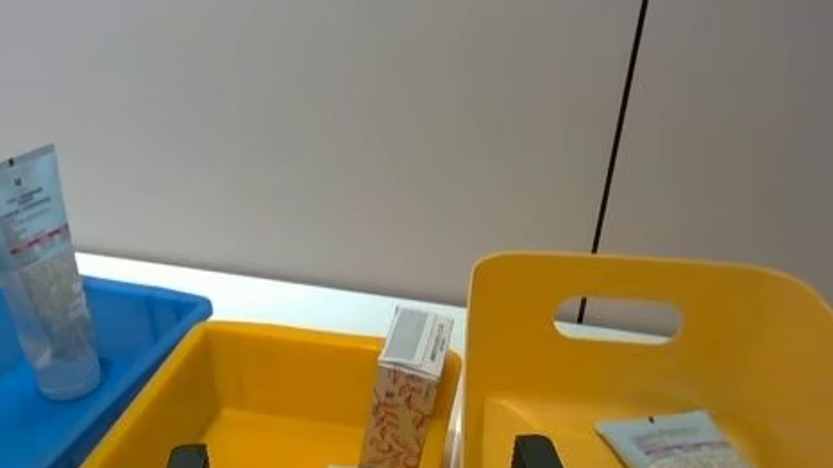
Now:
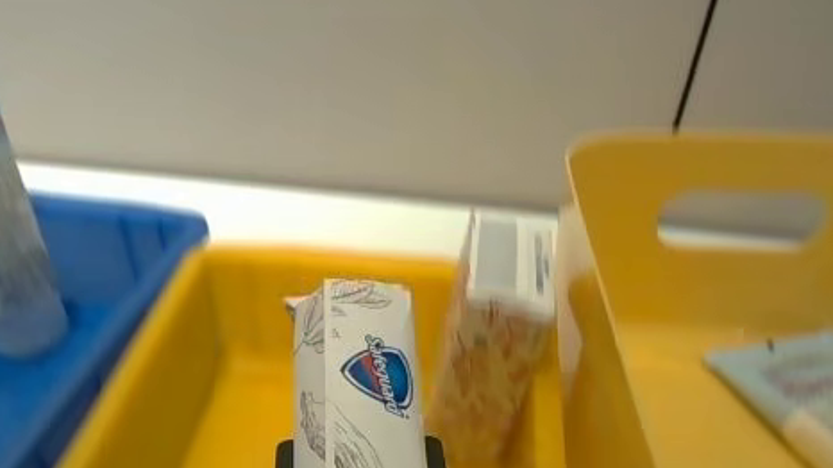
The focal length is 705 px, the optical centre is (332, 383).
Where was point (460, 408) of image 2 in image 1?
[381, 447]
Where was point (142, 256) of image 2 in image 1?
[160, 325]
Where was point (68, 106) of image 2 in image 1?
[118, 209]
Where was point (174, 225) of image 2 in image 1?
[187, 305]
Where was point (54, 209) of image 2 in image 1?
[99, 289]
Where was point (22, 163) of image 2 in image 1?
[77, 251]
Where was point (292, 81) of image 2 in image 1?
[291, 198]
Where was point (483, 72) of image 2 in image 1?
[438, 198]
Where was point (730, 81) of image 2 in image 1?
[628, 212]
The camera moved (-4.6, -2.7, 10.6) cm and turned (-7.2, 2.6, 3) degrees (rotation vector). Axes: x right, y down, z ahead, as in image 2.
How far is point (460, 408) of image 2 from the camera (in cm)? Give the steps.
Same point in image 1: (381, 447)
Lens distortion: small
Corrected for the turn = (381, 447) rotated by (7.2, -2.6, -3) degrees = (350, 356)
Disparity in x = 350 - 460 = -110 px
Pixels from centre = 350 - 332 = 18 px
Depth = (focal length · move right - pixels from centre · move ahead) / disparity = (705 · (-4.6) - 18 · 10.6) / (-110) = (-3243 - 190.8) / (-110) = -3433.8 / (-110) = 31.2 cm
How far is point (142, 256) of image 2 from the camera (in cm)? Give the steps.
Same point in image 1: (160, 325)
Lens distortion: small
Corrected for the turn = (160, 325) rotated by (7.2, -2.6, -3) degrees = (117, 243)
Disparity in x = 117 - 142 = -25 px
Pixels from centre = 117 - 332 = -215 px
Depth = (focal length · move right - pixels from centre · move ahead) / disparity = (705 · (-4.6) - (-215) · 10.6) / (-25) = (-3243 - (-2279)) / (-25) = -964 / (-25) = 38.6 cm
